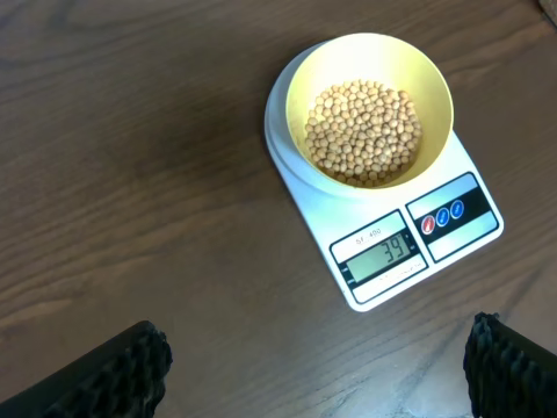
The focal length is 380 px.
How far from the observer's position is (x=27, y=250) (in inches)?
13.51

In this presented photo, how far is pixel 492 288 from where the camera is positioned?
31.0 centimetres

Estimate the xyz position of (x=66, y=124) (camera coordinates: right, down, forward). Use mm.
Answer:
(-192, -77, 365)

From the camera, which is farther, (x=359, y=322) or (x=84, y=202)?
(x=84, y=202)

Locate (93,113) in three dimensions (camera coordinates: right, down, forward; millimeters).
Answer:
(-169, -88, 366)

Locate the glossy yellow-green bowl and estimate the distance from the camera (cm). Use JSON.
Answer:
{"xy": [438, 94], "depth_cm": 26.7}

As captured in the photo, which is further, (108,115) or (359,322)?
(108,115)

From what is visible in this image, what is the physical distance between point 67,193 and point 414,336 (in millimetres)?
326

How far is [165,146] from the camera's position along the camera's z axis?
354 mm

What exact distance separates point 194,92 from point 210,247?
0.148m

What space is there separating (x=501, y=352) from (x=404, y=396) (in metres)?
0.260

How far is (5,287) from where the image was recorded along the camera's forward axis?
33.8 centimetres

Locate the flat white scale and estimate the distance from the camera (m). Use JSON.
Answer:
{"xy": [380, 252], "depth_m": 0.304}

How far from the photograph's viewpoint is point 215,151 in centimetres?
35.1

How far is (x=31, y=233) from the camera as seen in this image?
34.6cm

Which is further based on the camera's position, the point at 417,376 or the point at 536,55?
the point at 536,55

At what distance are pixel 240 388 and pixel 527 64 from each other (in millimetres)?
403

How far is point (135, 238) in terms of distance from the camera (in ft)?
1.112

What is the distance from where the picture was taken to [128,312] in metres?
0.327
